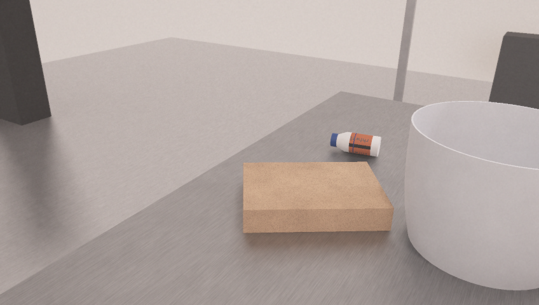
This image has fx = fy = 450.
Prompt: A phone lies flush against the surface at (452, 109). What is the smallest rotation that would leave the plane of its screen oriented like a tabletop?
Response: approximately 90 degrees

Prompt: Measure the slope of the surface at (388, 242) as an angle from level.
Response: approximately 0 degrees

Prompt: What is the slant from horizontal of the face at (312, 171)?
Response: approximately 0 degrees

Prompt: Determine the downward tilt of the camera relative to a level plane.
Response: approximately 24 degrees

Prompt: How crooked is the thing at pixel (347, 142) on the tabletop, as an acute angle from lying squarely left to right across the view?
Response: approximately 21 degrees

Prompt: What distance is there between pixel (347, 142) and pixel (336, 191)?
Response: approximately 24.9 cm

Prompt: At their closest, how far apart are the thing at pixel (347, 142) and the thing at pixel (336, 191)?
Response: approximately 10.9 cm

